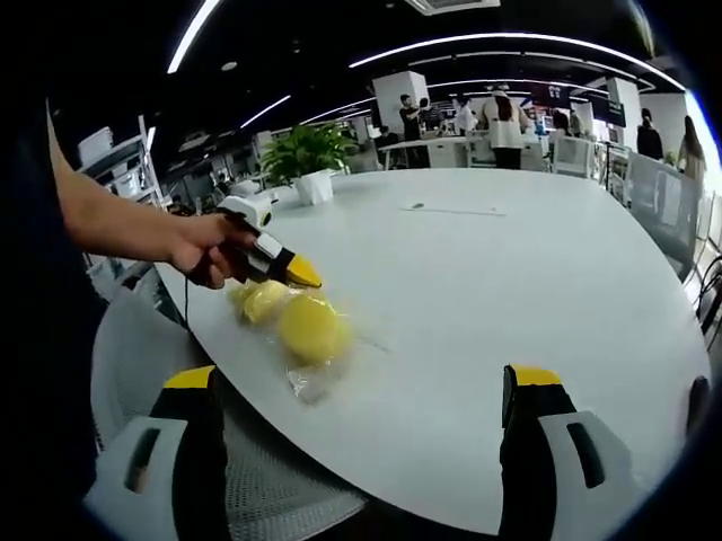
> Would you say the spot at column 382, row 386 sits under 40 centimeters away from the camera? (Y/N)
Y.
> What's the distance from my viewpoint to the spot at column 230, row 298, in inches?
In this image, the depth of the spot at column 230, row 298 is roughly 14.6 inches.
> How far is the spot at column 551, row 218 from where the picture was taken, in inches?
Looking through the camera, the spot at column 551, row 218 is about 16.7 inches away.
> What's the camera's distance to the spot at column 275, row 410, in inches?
The spot at column 275, row 410 appears at a camera distance of 8.2 inches.
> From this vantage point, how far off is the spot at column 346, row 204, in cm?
The spot at column 346, row 204 has a depth from the camera of 79.9 centimeters.
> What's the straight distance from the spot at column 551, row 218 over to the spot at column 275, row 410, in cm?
The distance from the spot at column 551, row 218 to the spot at column 275, row 410 is 63.9 centimeters.
